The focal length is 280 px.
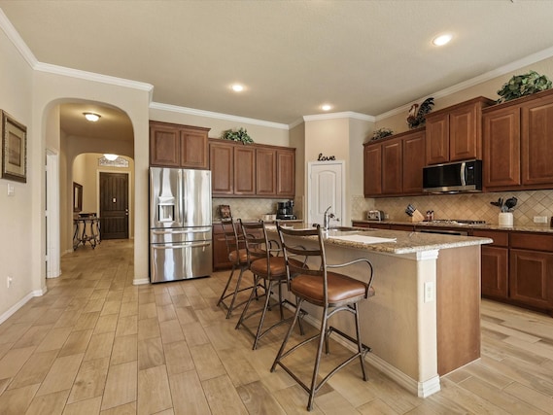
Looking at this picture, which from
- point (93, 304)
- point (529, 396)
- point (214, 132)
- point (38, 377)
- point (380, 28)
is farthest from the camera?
point (214, 132)

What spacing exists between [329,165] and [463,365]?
4010 millimetres

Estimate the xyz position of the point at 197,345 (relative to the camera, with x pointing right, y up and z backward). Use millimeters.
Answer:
(-636, -1122, -2336)

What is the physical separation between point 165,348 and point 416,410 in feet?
5.97

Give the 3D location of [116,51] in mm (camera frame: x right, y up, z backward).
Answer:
(-1836, 1785, -3340)

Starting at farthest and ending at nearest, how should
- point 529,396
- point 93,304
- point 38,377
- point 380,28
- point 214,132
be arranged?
point 214,132 > point 93,304 > point 380,28 > point 38,377 > point 529,396

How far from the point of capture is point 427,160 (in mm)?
4181

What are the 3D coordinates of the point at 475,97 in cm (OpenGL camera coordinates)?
(269, 148, -373)

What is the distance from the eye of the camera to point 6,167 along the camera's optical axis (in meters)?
2.90

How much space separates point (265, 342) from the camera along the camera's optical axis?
2.36m

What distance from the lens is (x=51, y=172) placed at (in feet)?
16.7

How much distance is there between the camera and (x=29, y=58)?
3.43 m

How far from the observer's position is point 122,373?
1.96 metres

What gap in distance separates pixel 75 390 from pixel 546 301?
13.3ft

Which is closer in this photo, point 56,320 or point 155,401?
point 155,401

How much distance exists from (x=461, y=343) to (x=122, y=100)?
187 inches

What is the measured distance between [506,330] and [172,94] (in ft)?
17.1

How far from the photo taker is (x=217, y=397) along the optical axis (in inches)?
66.3

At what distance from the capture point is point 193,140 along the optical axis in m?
4.77

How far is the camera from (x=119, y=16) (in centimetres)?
273

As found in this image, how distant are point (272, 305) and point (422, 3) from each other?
3277 mm

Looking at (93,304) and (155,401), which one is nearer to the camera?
(155,401)

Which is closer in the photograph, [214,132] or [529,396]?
[529,396]
